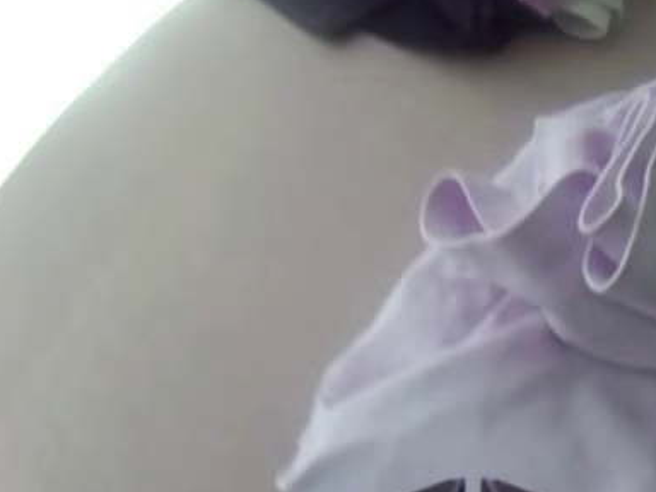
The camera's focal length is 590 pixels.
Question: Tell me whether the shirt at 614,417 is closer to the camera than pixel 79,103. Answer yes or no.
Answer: Yes

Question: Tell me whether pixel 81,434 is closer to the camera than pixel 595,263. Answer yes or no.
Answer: No

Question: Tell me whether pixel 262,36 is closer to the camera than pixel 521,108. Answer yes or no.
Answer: No

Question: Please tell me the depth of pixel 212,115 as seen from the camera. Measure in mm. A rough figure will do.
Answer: 343 millimeters

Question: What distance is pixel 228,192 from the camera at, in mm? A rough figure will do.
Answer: 314 millimeters

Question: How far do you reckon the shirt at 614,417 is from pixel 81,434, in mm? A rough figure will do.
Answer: 237 millimeters

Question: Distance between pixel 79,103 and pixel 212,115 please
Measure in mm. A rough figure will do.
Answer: 107 millimeters

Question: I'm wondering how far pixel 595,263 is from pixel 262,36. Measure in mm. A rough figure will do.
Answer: 293 millimeters

